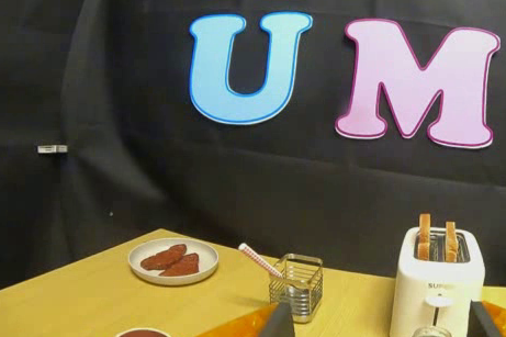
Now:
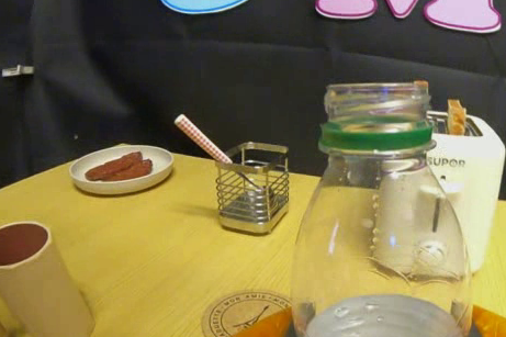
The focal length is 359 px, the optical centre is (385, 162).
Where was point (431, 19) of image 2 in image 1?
[433, 138]
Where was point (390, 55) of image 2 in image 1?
[398, 170]
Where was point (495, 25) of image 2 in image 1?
[487, 141]
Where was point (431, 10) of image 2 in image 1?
[434, 130]
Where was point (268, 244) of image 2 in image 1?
[310, 329]
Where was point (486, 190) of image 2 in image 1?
[469, 303]
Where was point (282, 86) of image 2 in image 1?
[308, 192]
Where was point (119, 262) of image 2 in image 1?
out of view
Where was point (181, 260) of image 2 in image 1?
out of view
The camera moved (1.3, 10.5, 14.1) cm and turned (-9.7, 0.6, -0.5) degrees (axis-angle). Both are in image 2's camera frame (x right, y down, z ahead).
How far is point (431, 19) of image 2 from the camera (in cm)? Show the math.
In image 1: (433, 138)
Lens distortion: too large to triangulate
Depth: about 58.6 cm
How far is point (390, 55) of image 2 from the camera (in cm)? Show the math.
In image 1: (398, 170)
Lens distortion: too large to triangulate
Depth: about 60.9 cm
